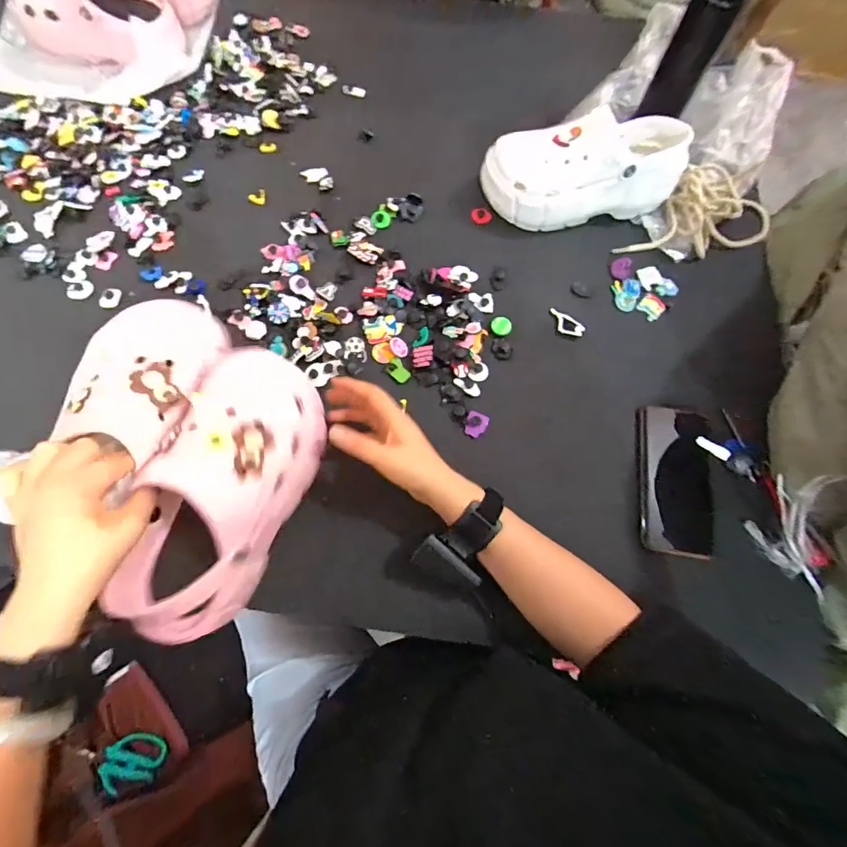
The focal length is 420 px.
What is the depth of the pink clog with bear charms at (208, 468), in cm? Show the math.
Endpoints: (288, 360), (141, 636)
Physical size ≈ 27.7 cm
Size in pixels = √((288 - 141)² + (636 - 360)²) = 313 px
Depth = focal length · physical size / size in pixels = 420 · 27.7 / 313 = 37.2 cm
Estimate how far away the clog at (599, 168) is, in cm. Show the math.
Endpoints: (480, 183), (689, 152)
Physical size ≈ 26.7 cm
Size in pixels = √((689 - 480)² + (183 - 152)²) = 211 px
Depth = focal length · physical size / size in pixels = 420 · 26.7 / 211 = 53.1 cm
